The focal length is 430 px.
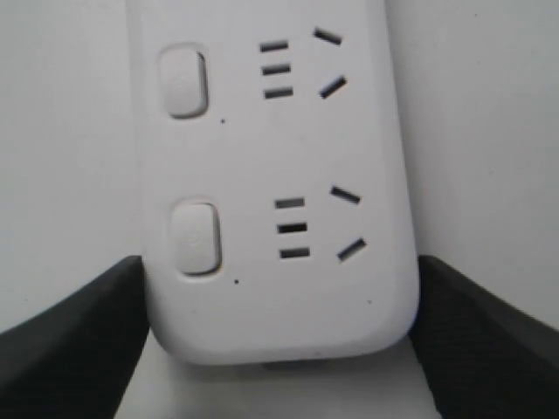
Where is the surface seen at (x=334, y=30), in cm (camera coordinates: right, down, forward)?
(1.5, -4.1, 11.2)

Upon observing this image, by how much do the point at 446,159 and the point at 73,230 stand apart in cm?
12.6

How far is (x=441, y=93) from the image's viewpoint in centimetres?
13.9

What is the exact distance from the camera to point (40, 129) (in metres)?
0.153

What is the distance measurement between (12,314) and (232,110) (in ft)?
0.351

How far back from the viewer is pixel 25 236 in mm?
150

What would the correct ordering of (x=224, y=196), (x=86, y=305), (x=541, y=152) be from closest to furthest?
(x=86, y=305) → (x=224, y=196) → (x=541, y=152)

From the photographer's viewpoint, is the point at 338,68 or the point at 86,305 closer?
the point at 86,305

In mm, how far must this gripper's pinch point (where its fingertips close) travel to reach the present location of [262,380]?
34

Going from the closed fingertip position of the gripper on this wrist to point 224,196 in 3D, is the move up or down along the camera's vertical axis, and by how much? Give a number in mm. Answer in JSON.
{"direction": "up", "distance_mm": 30}

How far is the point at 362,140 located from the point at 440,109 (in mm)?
46

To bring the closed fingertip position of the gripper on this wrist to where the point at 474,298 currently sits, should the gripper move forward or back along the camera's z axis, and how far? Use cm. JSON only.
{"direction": "back", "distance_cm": 2.8}

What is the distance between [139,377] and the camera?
141mm

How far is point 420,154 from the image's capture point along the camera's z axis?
138 mm

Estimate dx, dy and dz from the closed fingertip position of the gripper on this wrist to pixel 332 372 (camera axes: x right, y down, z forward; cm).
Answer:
(1.5, 2.5, 1.5)

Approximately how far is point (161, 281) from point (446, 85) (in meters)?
0.106

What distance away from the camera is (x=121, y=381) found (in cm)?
10.3

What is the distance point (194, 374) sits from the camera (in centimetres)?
13.9

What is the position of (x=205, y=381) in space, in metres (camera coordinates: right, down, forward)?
(-0.023, 0.061, 0.139)

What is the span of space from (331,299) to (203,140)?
5.2cm

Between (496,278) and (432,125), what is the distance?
0.051 meters

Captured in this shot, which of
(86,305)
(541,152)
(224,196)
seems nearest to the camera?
(86,305)

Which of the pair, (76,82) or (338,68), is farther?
(76,82)

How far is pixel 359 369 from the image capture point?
134 mm

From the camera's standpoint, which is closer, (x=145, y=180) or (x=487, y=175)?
(x=145, y=180)

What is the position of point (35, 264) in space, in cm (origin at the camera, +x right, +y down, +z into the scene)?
(-8.3, 2.6, 14.9)

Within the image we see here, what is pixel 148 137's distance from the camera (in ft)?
0.379
